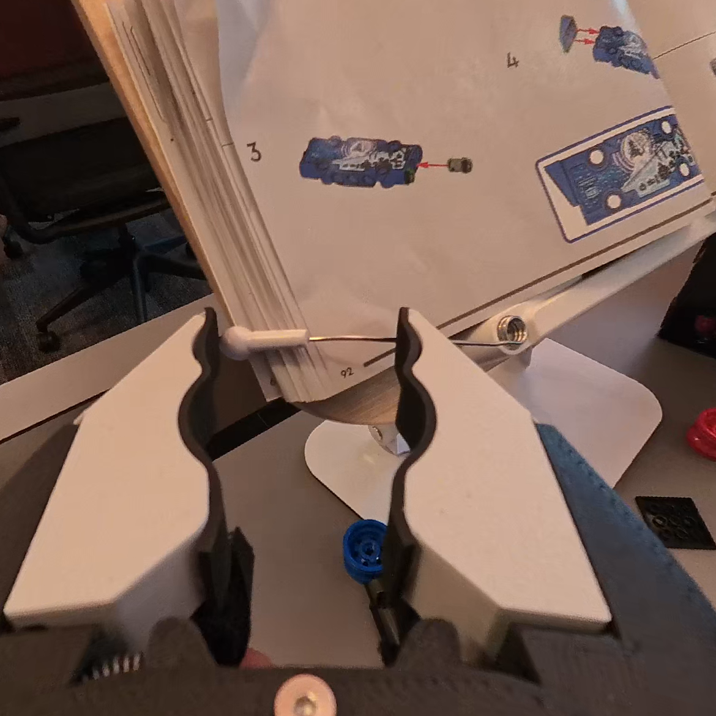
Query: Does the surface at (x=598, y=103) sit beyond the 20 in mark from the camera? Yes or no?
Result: No.
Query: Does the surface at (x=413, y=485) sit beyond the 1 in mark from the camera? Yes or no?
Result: Yes.
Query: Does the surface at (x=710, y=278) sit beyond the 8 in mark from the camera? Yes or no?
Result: Yes.
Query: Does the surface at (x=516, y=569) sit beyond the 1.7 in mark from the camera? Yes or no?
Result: Yes.
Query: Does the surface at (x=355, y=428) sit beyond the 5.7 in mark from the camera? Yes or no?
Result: Yes.
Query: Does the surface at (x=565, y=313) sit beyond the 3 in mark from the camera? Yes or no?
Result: Yes.
